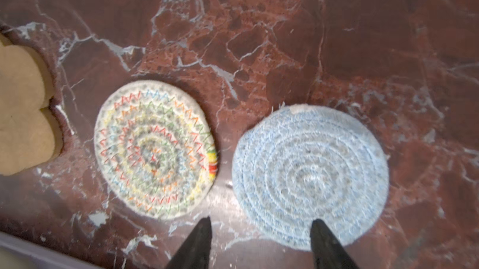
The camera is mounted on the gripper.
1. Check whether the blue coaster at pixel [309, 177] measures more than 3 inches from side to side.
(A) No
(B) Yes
B
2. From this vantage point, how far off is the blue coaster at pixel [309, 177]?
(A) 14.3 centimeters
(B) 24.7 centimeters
A
